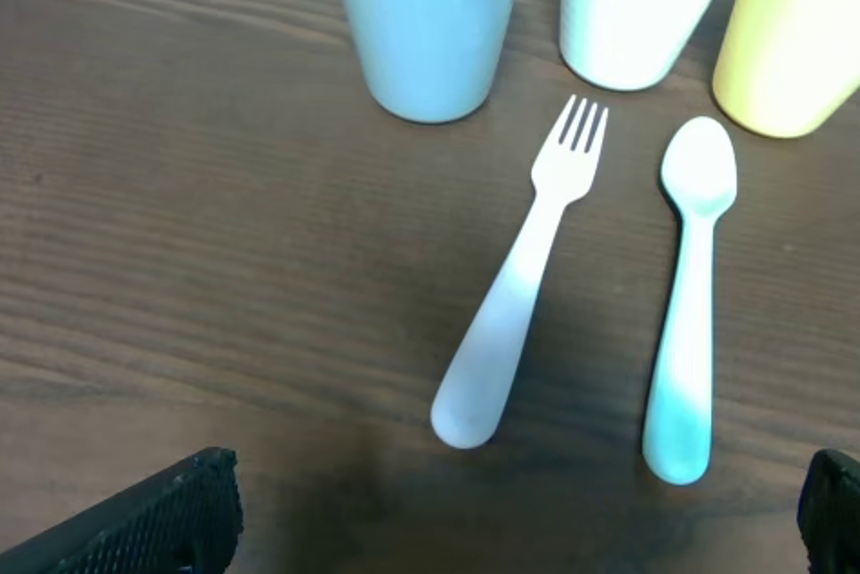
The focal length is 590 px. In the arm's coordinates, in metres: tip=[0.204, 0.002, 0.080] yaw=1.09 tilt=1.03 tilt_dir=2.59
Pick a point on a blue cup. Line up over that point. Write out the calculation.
Blue cup: at (425, 0)
Where the gripper would land: (472, 559)
Offset right in the image ≈ -0.027 m
Offset up in the image ≈ 0.162 m
Image right, in the arm's axes = (cos(yaw), sin(yaw)) = (cos(1.09), sin(1.09)) = (0.462, 0.887)
Image up, in the arm's axes = (-sin(yaw), cos(yaw)) = (-0.887, 0.462)
Move = offset right * image right + offset up * image up = -0.027 * (0.462, 0.887) + 0.162 * (-0.887, 0.462) = (-0.156, 0.051) m
Target = tip + move = (0.204, 0.002) + (-0.156, 0.051) = (0.048, 0.053) m
Length of the move = sqrt((-0.156)^2 + 0.051^2) = 0.164 m
Lined up before the move (within 0.02 m)? 0.164 >= 0.02, so no
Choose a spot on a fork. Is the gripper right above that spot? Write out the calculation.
Fork: at (469, 402)
Where the gripper would land: (472, 559)
Offset right in the image ≈ -0.003 m
Offset up in the image ≈ 0.047 m
Image right, in the arm's axes = (cos(yaw), sin(yaw)) = (cos(1.09), sin(1.09)) = (0.462, 0.887)
Image up, in the arm's axes = (-sin(yaw), cos(yaw)) = (-0.887, 0.462)
Move = offset right * image right + offset up * image up = -0.003 * (0.462, 0.887) + 0.047 * (-0.887, 0.462) = (-0.043, 0.019) m
Target = tip + move = (0.204, 0.002) + (-0.043, 0.019) = (0.161, 0.021) m
Length of the move = sqrt((-0.043)^2 + 0.019^2) = 0.047 m
Lined up (within 0.02 m)? 0.047 >= 0.02, so no
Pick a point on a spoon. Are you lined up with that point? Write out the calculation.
Spoon: at (699, 171)
Where the gripper would land: (472, 559)
Offset right in the image ≈ 0.090 m
Offset up in the image ≈ 0.151 m
Image right, in the arm's axes = (cos(yaw), sin(yaw)) = (cos(1.09), sin(1.09)) = (0.462, 0.887)
Image up, in the arm's axes = (-sin(yaw), cos(yaw)) = (-0.887, 0.462)
Move = offset right * image right + offset up * image up = 0.090 * (0.462, 0.887) + 0.151 * (-0.887, 0.462) = (-0.092, 0.150) m
Target = tip + move = (0.204, 0.002) + (-0.092, 0.150) = (0.112, 0.152) m
Length of the move = sqrt((-0.092)^2 + 0.150^2) = 0.176 m
Lined up (within 0.02 m)? 0.176 >= 0.02, so no
